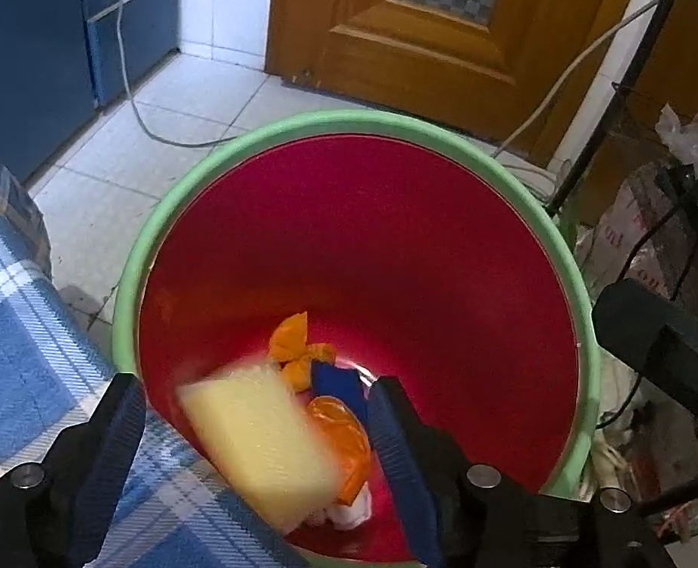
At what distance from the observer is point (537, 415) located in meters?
0.246

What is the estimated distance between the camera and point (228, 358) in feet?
1.266

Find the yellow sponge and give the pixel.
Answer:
(264, 450)

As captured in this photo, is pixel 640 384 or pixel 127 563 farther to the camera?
pixel 640 384

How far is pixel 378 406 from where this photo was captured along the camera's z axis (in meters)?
0.108

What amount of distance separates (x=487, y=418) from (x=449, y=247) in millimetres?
120

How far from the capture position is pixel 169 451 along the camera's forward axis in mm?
127

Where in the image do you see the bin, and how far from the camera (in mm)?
(571, 268), 242 mm

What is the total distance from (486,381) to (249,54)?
120.0 centimetres

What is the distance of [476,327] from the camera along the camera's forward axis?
1.071 feet

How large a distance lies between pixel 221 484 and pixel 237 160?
0.170 m

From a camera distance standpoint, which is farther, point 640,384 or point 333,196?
point 640,384

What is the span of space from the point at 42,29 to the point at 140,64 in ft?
1.308

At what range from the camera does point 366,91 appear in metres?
1.163

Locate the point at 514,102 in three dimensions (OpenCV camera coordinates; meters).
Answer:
(0.449, -0.459, 1.113)

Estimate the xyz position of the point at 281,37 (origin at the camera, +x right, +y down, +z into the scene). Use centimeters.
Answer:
(-15.3, -63.2, 107.9)

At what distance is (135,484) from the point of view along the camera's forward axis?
119 mm

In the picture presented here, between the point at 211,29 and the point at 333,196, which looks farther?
the point at 211,29

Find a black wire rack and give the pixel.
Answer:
[672,1]

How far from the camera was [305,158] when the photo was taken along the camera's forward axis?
267 mm
